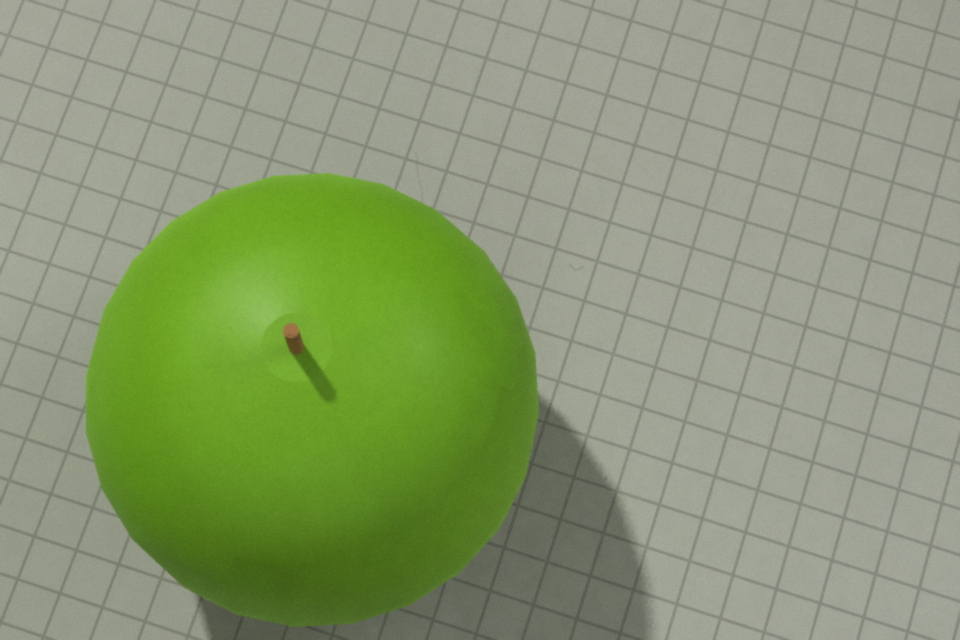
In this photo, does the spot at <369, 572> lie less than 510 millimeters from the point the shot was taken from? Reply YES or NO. YES
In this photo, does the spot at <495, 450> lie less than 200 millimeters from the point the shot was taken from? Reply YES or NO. NO
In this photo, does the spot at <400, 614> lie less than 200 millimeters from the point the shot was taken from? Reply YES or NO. NO
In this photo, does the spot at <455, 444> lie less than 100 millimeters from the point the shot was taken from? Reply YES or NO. NO
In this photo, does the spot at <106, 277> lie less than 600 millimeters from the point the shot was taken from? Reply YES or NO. YES
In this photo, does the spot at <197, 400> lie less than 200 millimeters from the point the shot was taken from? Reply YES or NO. NO
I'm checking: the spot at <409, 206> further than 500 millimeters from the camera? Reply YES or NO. NO
